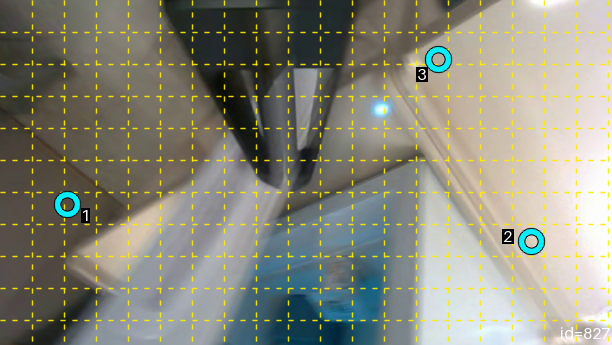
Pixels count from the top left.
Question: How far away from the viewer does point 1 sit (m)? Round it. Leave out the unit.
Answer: 2.1

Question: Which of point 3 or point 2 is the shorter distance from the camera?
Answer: point 3

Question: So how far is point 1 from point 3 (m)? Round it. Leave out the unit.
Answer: 2.3

